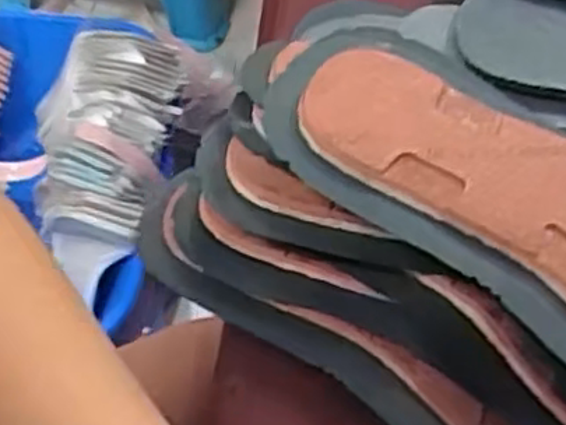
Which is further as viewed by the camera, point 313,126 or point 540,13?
point 540,13

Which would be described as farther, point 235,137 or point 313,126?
point 235,137

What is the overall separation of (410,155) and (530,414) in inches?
4.61

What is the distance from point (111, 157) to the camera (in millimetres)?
982

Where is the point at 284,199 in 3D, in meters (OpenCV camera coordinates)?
(0.001, -0.006, 0.381)

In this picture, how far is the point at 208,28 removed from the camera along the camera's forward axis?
1419 millimetres

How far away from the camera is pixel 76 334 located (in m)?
0.29

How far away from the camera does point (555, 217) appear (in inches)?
13.37

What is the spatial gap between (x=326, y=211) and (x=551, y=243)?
0.10 metres

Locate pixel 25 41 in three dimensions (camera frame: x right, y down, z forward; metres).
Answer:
(-0.346, -0.231, 1.220)

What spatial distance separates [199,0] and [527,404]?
111.7cm

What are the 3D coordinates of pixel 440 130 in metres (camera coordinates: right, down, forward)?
(0.065, -0.034, 0.365)

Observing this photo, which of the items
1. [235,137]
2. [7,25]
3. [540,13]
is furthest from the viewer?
[7,25]

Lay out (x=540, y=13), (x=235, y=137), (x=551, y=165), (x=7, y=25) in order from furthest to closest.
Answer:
(x=7, y=25) → (x=540, y=13) → (x=235, y=137) → (x=551, y=165)

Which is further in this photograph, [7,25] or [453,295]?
[7,25]

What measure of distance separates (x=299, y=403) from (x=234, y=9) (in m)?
1.12

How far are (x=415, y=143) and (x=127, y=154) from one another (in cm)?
66.4

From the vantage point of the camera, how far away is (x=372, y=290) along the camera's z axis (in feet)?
1.28

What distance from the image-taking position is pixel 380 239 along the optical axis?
0.38m

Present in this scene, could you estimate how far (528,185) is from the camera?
0.35m

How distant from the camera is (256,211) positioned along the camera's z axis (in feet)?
1.28

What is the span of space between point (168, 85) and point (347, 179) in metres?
0.77

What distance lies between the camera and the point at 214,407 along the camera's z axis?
39.6cm
